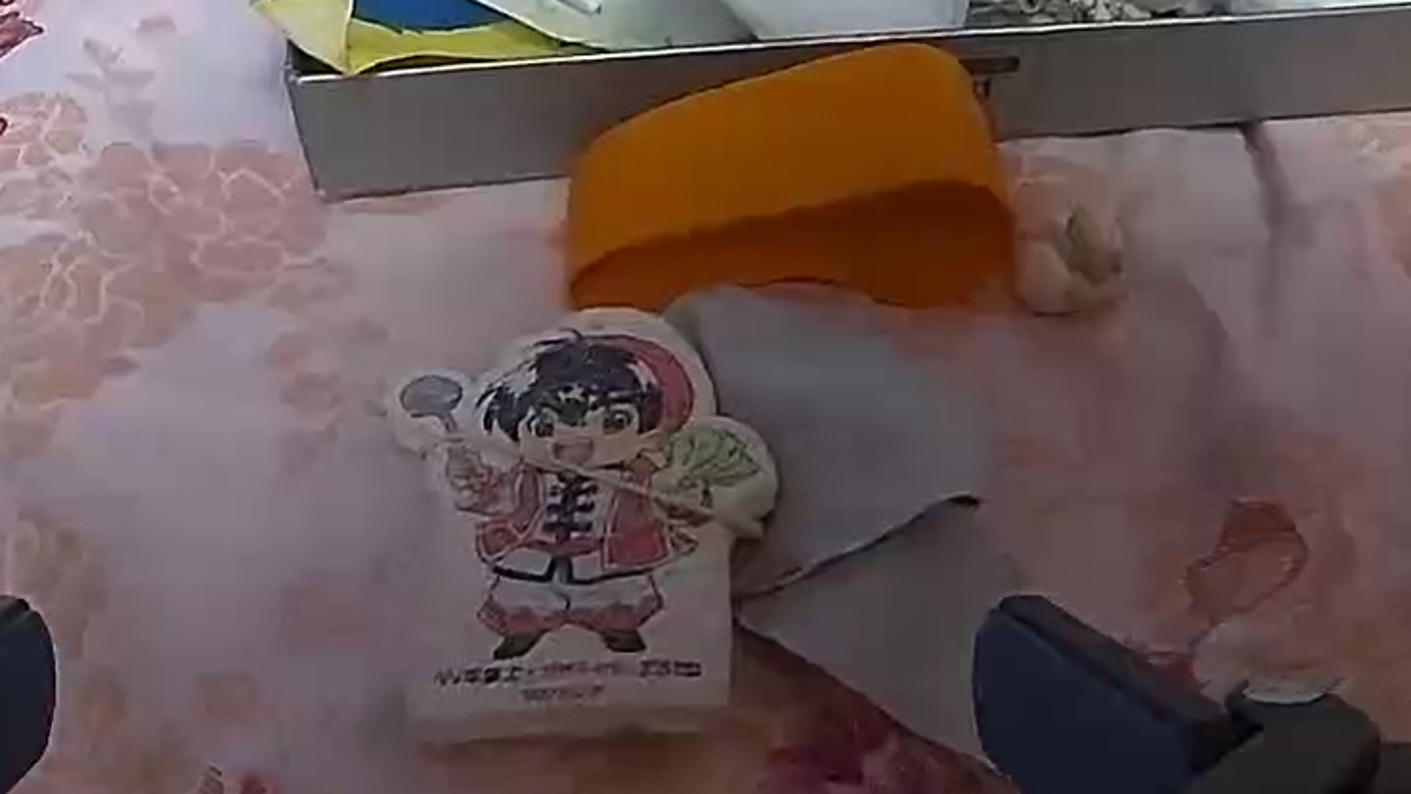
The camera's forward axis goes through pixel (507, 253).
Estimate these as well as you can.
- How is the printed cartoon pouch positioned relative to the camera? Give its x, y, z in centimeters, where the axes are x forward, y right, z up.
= (26.2, 1.5, -4.2)
